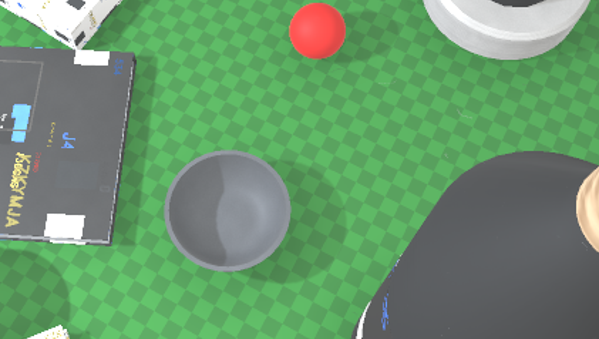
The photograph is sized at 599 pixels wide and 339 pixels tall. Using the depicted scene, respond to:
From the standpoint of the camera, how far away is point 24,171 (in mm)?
505

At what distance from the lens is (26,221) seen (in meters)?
0.494

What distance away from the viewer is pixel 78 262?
501 mm

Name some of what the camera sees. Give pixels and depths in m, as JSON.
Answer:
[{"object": "bowl", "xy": [226, 211], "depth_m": 0.515}]

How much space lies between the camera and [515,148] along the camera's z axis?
54.6cm

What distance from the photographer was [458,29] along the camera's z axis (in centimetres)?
55.3

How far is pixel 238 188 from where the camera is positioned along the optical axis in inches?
20.45

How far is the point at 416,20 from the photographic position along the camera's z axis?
57.9 cm

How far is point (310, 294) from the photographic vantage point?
1.650ft

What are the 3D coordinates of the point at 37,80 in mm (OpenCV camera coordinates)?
(-183, -62, 529)
